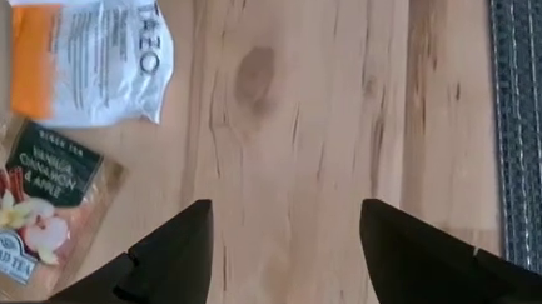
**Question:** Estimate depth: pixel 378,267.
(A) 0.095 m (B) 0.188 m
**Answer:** A

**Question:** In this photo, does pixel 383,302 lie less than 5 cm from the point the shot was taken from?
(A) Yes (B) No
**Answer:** B

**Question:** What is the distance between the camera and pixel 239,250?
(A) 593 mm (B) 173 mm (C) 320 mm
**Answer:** B

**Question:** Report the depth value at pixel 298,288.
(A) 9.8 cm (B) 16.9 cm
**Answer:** B

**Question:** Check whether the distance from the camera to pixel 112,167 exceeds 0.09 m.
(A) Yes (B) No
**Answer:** A

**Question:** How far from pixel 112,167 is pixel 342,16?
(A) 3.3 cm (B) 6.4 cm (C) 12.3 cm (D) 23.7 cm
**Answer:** C

